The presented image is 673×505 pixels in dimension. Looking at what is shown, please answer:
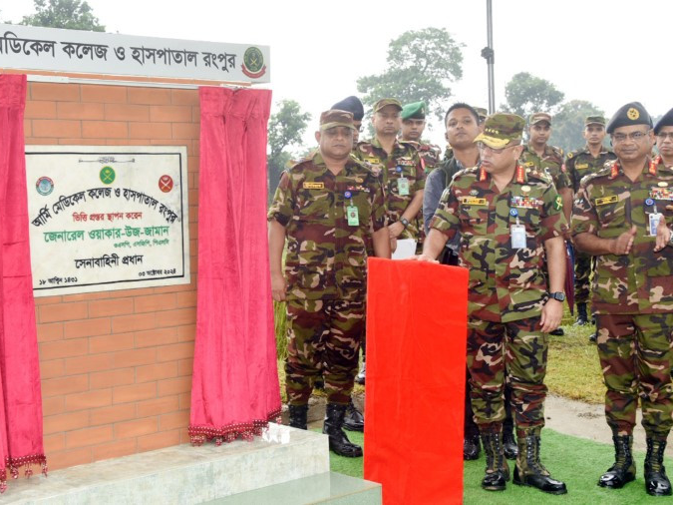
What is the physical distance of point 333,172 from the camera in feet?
19.4

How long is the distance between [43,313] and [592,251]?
3.18 m

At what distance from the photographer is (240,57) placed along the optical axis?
4.53m

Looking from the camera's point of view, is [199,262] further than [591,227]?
No

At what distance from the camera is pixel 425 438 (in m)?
4.72

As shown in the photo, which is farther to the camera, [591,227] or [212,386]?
[591,227]

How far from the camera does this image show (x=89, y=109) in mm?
4053

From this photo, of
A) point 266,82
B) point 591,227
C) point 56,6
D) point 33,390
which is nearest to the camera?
point 33,390

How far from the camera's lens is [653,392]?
17.3ft

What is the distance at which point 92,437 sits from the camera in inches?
163

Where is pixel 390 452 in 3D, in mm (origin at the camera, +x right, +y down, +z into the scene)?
(276, 1027, 4810)

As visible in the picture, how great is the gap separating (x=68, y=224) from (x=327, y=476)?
1.79 meters

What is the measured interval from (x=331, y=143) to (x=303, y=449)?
6.74 ft

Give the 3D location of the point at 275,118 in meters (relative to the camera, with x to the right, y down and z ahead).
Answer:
(-2.92, -6.45, 44.80)

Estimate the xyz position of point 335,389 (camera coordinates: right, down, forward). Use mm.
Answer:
(-7, 876, 5973)

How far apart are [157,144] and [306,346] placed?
6.79ft

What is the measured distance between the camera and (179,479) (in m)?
4.13

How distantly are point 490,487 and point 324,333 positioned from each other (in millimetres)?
1412

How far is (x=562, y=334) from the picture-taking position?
10.4 metres

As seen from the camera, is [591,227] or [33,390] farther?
[591,227]

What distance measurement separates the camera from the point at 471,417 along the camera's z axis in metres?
6.11

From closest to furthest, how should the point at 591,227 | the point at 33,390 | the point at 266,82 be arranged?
1. the point at 33,390
2. the point at 266,82
3. the point at 591,227

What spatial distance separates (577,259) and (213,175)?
7.45 m
